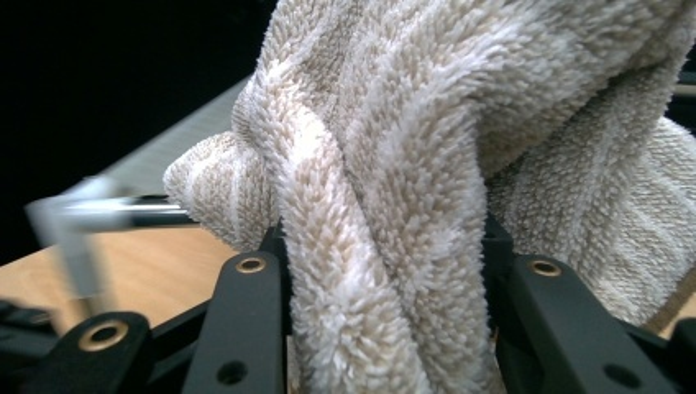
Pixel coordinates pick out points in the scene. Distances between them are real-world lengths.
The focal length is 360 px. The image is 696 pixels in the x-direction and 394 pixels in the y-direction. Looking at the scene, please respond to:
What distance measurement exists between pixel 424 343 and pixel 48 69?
1.216 metres

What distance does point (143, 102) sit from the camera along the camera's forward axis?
45.55 inches

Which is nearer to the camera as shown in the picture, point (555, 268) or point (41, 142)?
point (555, 268)

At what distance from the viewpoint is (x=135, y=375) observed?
54 millimetres

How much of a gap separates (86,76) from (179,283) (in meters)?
0.931

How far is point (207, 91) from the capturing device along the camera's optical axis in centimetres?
136.1

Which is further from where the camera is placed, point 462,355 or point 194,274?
point 194,274

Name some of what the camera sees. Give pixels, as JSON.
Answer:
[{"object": "towel", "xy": [427, 164]}]

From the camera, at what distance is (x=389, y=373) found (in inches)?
2.48

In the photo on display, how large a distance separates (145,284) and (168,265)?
3.8 centimetres

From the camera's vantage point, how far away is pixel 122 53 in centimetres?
107.7

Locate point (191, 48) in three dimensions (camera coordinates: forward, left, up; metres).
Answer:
(1.273, 0.560, 0.533)

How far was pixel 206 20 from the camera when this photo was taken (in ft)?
4.249

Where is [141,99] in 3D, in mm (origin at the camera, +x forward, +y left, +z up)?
(1152, 667, 317)

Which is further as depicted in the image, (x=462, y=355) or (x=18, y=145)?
(x=18, y=145)

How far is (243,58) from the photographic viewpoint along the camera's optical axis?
144.3cm

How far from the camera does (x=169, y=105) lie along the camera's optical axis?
1.242 m
